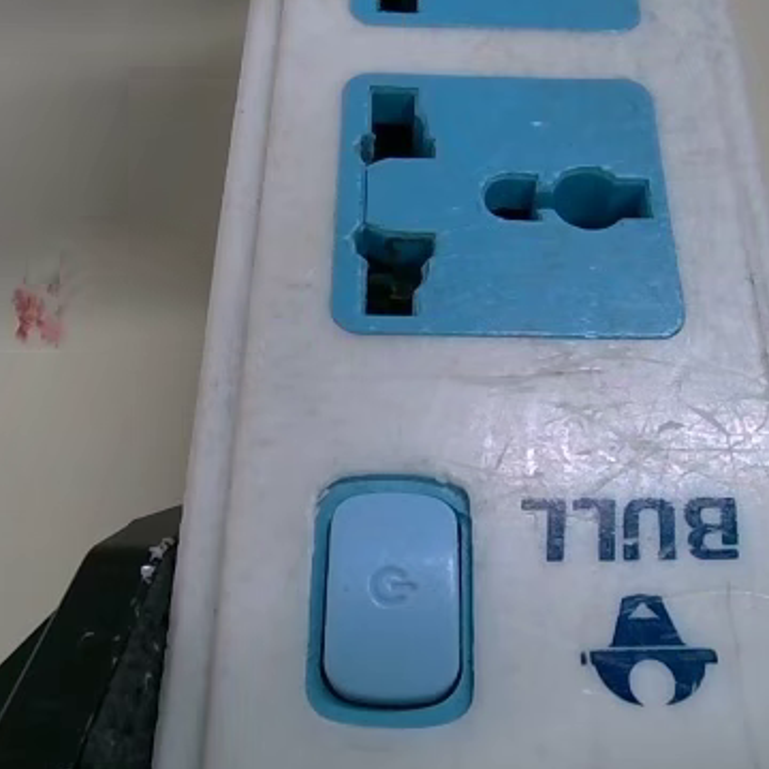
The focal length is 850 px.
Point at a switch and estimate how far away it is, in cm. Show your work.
Pixel: (394, 603)
Opposite edges: (391, 492), (391, 705)
Size in pixels = 705 − 492 = 213 px
Real size ≈ 1.8 cm
Distance = focal length × real size ÷ size in pixels = 850 × 1.8 ÷ 213 = 7.2 cm
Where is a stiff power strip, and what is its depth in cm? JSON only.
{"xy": [509, 592], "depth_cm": 7.0}
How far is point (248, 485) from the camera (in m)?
0.07
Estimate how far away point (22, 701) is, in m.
0.06
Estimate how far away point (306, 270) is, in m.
0.08
